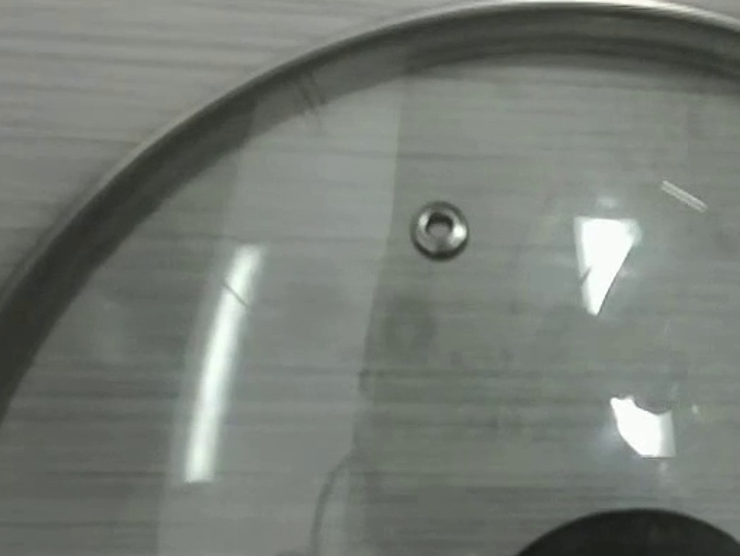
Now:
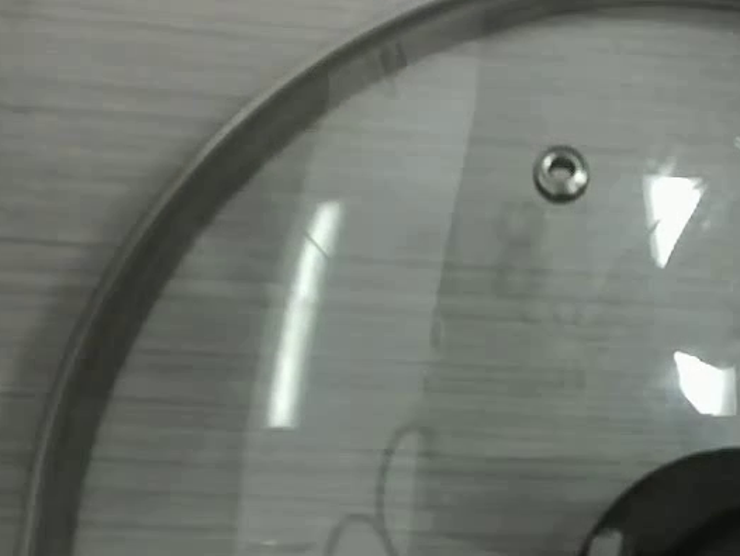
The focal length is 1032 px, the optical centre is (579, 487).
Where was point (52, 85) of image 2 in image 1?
out of view
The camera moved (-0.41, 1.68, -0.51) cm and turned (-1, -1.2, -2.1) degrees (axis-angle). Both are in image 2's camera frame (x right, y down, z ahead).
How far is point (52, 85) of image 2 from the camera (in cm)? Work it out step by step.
Same point in image 1: out of view, so can't triangulate
Estimated depth ≈ 19.6 cm
